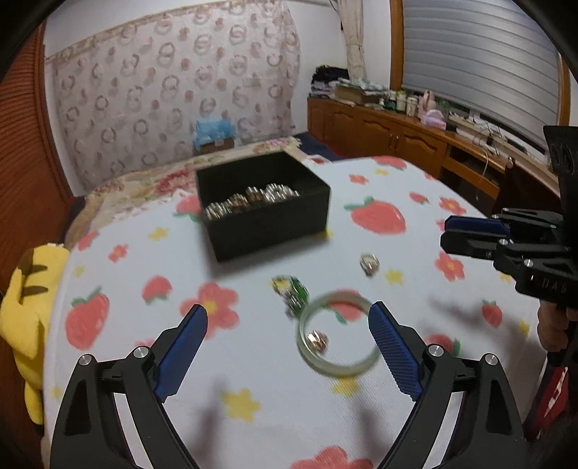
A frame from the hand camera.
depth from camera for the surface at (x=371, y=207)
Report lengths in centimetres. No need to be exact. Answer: About 29 cm
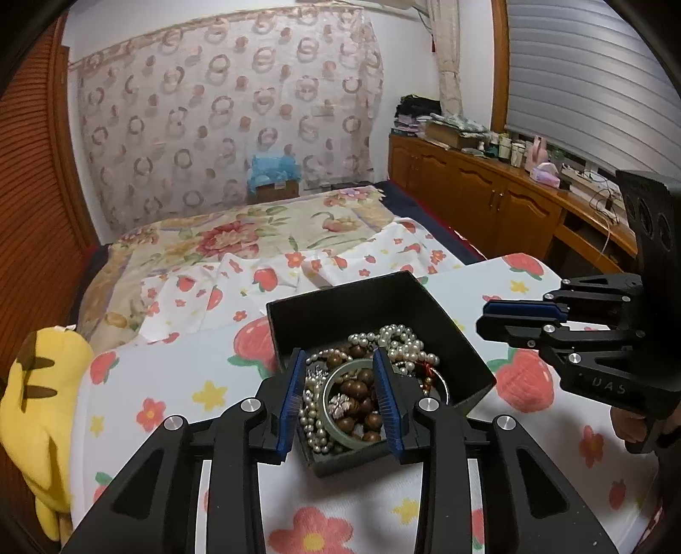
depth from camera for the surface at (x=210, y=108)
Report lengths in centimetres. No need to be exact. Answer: About 130 cm
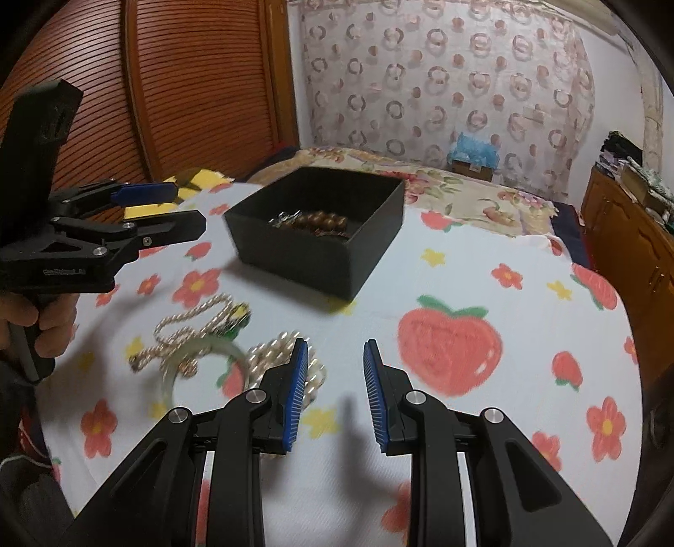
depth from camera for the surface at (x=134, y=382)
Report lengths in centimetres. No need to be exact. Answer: About 15 cm
